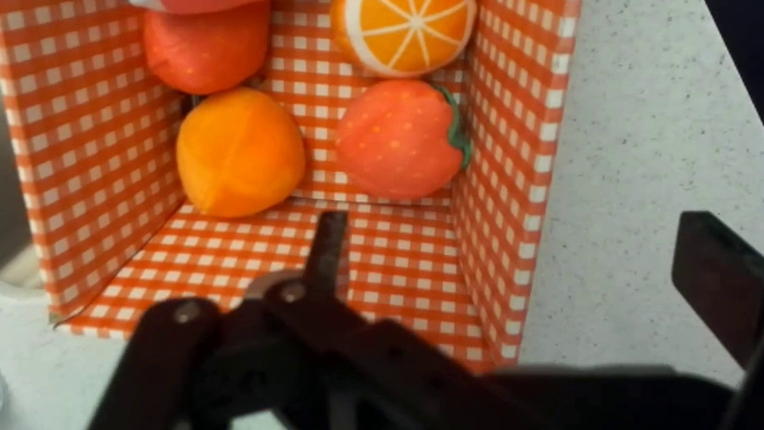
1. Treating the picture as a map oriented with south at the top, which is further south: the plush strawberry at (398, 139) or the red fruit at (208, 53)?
The red fruit
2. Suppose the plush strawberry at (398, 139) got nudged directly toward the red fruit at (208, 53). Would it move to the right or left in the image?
Left
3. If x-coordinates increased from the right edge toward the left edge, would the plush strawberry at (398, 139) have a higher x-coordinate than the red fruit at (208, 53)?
No
